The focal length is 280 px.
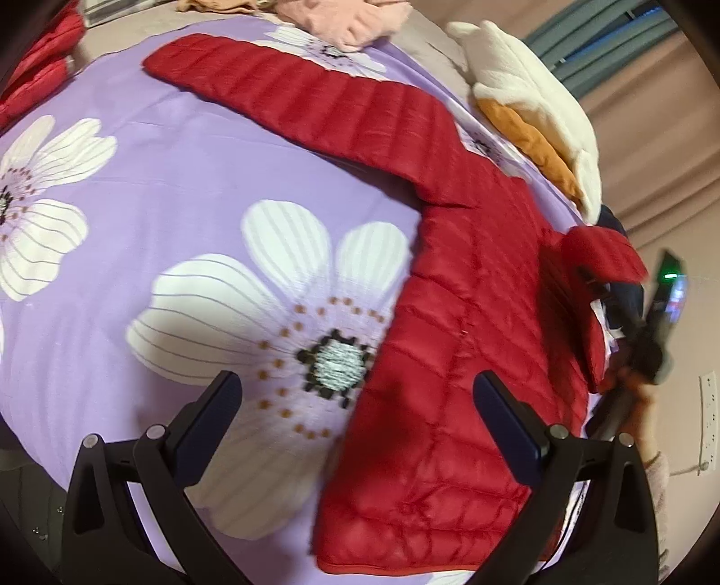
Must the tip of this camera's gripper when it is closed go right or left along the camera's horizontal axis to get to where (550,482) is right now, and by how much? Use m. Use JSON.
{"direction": "right", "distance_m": 0.047}

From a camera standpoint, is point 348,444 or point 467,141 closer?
point 348,444

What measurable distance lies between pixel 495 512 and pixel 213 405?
0.21 m

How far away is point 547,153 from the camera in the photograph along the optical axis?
0.40 meters

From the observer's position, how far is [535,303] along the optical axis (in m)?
0.27

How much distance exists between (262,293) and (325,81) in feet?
0.78

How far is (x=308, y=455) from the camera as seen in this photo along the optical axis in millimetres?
134

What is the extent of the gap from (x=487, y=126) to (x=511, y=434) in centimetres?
50.7

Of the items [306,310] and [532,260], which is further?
[532,260]

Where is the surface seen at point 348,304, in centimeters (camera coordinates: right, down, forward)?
(-1.1, 0.2, 18.0)

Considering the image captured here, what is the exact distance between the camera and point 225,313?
0.14 meters

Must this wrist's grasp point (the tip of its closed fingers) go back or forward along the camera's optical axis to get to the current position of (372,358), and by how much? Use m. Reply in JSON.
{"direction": "forward", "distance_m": 0.045}

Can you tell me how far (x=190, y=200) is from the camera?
147mm

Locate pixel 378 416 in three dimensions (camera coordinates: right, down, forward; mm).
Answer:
(8, 65, 148)

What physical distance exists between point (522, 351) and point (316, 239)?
0.20 metres

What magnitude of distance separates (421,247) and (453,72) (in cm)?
43.0

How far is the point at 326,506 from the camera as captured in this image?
0.12 m

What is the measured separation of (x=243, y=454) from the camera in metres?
0.12

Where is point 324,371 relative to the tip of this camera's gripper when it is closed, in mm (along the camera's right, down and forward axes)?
(-23, 6, 26)

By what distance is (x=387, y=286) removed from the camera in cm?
20.2

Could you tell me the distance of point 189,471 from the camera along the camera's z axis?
61mm

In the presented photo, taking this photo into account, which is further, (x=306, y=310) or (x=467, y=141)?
(x=467, y=141)

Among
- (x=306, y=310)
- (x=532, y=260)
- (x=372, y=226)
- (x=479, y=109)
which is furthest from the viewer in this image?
(x=479, y=109)

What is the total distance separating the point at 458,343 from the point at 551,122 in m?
0.49

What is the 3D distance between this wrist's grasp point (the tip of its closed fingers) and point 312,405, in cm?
3.9

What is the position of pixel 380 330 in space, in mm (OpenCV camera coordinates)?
(10, 20, 185)

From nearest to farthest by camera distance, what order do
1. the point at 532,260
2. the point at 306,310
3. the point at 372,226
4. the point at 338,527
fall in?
the point at 338,527 → the point at 306,310 → the point at 372,226 → the point at 532,260
